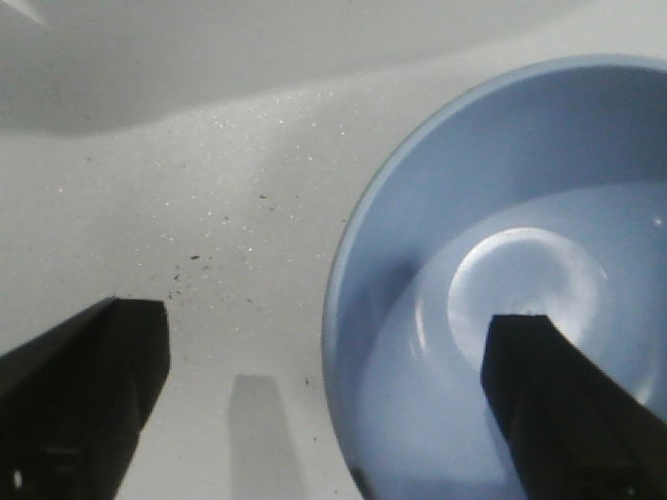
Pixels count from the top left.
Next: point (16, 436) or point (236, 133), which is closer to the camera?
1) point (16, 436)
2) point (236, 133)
1)
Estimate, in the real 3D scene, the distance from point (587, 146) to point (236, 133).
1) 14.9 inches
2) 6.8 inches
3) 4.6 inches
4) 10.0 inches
3)
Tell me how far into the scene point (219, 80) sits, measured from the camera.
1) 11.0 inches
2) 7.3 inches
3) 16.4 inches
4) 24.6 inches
2)
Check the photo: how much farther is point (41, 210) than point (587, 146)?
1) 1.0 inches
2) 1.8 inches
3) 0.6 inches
1)
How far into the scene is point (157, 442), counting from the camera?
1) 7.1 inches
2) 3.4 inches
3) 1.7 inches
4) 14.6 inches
1)
